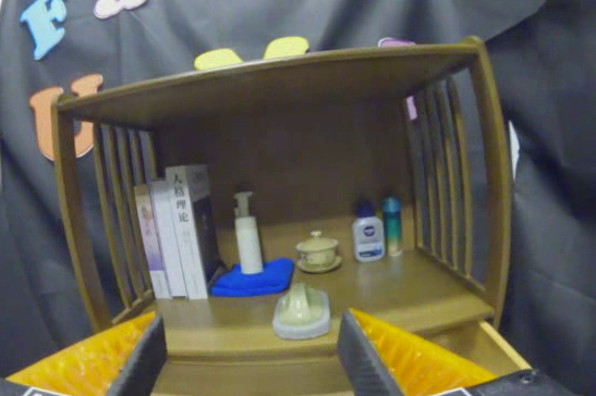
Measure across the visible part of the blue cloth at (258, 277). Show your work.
Actual size ≈ 14.4 cm
Edges: (212, 285), (292, 273)
Size in the image = √((292 − 212)² + (285 − 273)²) = 81 px
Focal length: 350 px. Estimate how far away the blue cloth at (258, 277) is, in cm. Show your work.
Depth = focal length × actual size / size in the image = 350 × 14.4 / 81 = 62.2 cm
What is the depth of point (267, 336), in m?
0.41
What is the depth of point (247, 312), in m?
0.50
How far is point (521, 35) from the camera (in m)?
0.63
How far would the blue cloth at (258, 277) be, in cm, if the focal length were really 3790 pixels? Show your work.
Depth = focal length × actual size / size in the image = 3790 × 14.4 / 81 = 673.8 cm
